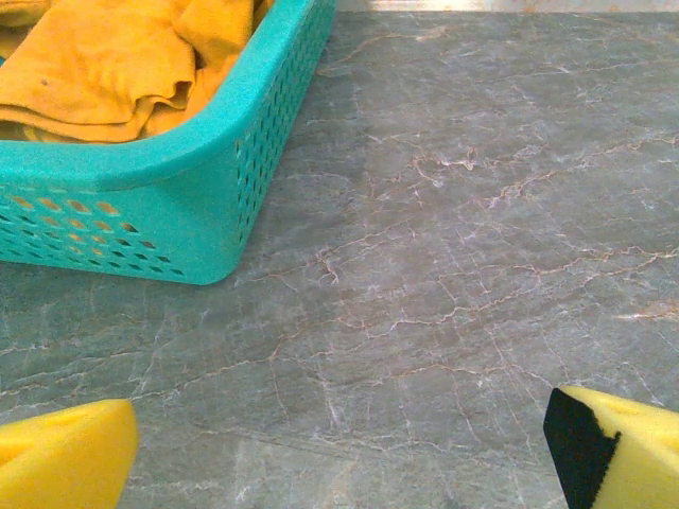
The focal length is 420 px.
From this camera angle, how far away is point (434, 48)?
1.114 ft

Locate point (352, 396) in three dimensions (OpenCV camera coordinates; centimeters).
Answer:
(0.7, 5.7, 16.8)

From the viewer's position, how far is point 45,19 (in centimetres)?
19.5

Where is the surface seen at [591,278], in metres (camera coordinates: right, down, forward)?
(0.121, 0.011, 0.195)

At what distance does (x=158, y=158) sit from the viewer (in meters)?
0.100

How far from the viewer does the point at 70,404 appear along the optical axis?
0.169m

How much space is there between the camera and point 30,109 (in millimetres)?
174

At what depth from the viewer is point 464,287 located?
196 millimetres

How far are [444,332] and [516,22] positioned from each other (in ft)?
1.035

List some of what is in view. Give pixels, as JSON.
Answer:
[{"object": "teal mesh basket", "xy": [127, 159]}]

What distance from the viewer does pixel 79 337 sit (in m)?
0.192

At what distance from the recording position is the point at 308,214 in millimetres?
231

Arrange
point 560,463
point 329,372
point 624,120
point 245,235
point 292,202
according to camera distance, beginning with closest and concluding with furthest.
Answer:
point 560,463 → point 329,372 → point 245,235 → point 292,202 → point 624,120

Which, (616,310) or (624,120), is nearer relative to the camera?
(616,310)

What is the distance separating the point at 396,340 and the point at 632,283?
0.115 meters

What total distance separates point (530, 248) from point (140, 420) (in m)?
0.194

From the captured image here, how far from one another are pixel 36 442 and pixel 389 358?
0.131 m

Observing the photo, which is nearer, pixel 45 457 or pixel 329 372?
pixel 45 457
